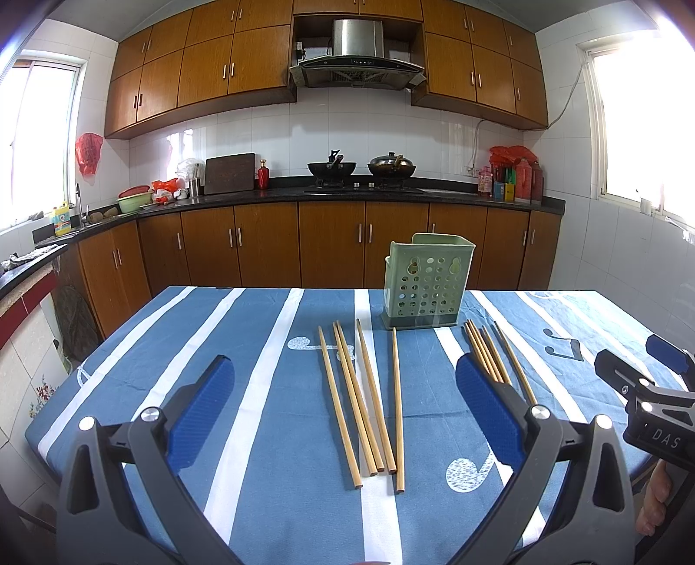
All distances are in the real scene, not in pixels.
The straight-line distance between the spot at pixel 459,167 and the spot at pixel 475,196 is 0.36 metres.
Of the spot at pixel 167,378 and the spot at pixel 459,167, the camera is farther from the spot at pixel 459,167.
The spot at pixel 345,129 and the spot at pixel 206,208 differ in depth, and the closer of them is the spot at pixel 206,208.
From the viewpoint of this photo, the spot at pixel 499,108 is 1.40 metres away.
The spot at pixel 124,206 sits 1.51 metres from the camera.
